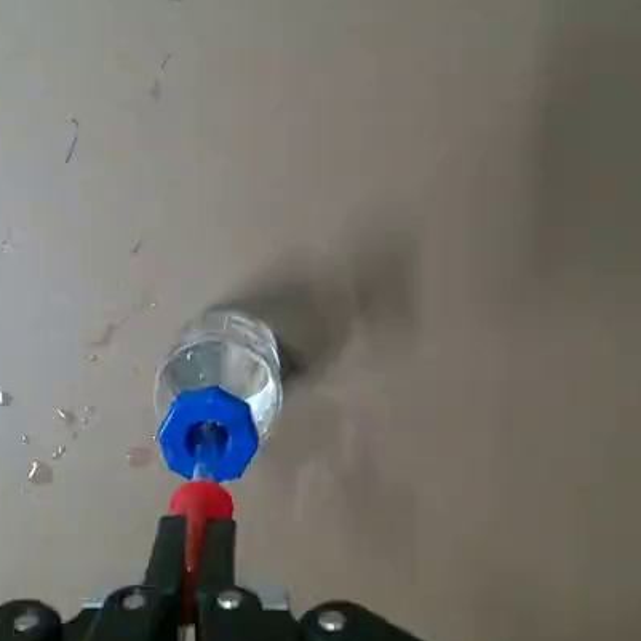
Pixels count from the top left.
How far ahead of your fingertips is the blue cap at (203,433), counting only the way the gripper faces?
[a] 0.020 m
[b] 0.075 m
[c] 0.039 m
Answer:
b
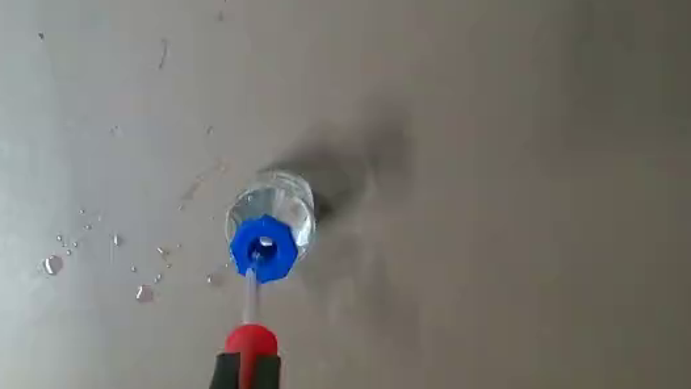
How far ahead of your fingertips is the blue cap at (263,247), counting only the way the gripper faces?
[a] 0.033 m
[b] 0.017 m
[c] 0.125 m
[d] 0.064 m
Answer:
c
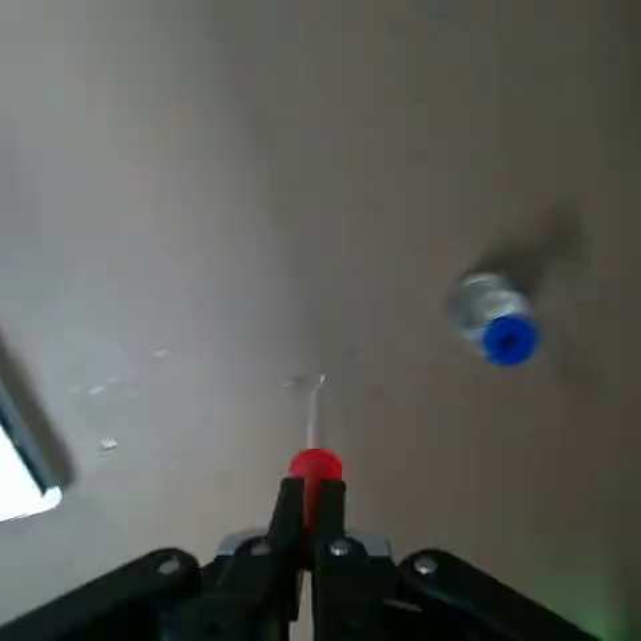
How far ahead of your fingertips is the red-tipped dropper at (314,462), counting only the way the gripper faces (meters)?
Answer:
0.008 m
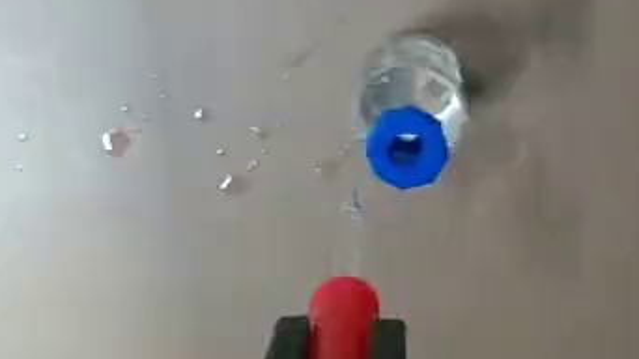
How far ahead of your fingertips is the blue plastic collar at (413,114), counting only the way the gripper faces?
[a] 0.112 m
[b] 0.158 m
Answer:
b
